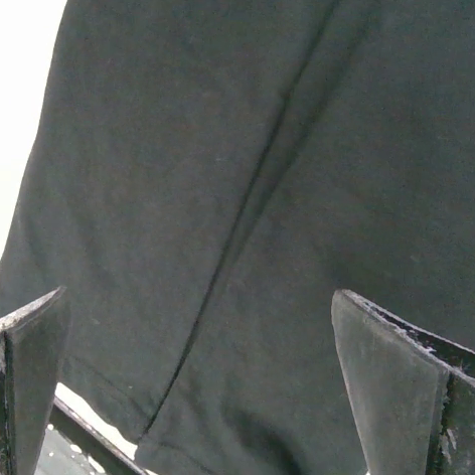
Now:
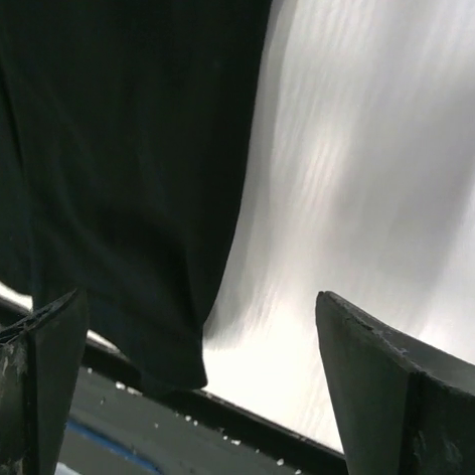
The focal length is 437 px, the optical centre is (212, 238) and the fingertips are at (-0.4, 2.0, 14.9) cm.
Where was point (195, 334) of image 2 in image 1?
out of view
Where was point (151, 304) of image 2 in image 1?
out of view
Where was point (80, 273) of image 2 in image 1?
[197, 447]
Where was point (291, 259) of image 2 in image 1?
out of view
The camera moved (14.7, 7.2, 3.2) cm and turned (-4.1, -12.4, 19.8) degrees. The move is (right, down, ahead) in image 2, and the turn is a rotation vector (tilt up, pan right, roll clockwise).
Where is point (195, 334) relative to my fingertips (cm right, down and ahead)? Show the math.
Match in image 1: out of view, so can't triangulate
Depth ≈ 20.0 cm
Right of the camera = (x − centre x) × depth / focal length = (195 − 212) × 20.0 / 437 = -0.8 cm
Down from the camera = (y − centre y) × depth / focal length = (334 − 238) × 20.0 / 437 = 4.4 cm
Offset = (right, down, depth) − fingertips = (-0.8, 4.4, 20.0) − (-0.4, 2.0, 14.9) = (-0.4, 2.4, 5.1) cm
If I closed now, would that point be between the fingertips? no
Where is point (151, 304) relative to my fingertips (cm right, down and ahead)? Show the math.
Match in image 1: out of view, so can't triangulate
Depth ≈ 20.4 cm
Right of the camera = (x − centre x) × depth / focal length = (151 − 212) × 20.4 / 437 = -2.8 cm
Down from the camera = (y − centre y) × depth / focal length = (304 − 238) × 20.4 / 437 = 3.1 cm
Offset = (right, down, depth) − fingertips = (-2.8, 3.1, 20.4) − (-0.4, 2.0, 14.9) = (-2.4, 1.1, 5.5) cm
If I closed now, would that point be between the fingertips? no
